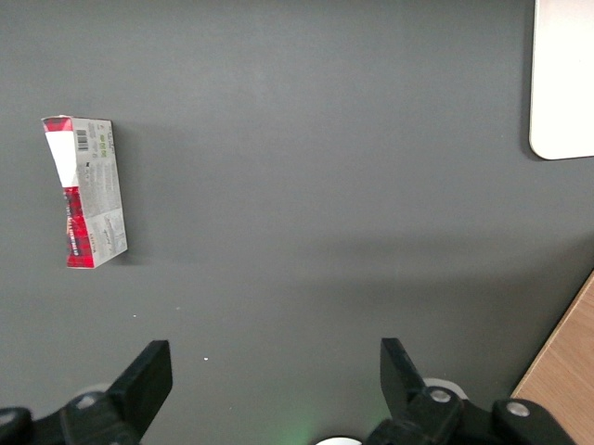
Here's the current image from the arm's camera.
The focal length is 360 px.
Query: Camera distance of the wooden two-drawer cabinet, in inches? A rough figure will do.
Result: It's 21 in away.
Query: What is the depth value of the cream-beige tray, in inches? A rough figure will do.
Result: Around 20 in.
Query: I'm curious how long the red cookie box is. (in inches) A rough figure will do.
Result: Around 8 in, longest side.
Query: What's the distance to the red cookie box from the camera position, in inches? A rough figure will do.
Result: That's 20 in.
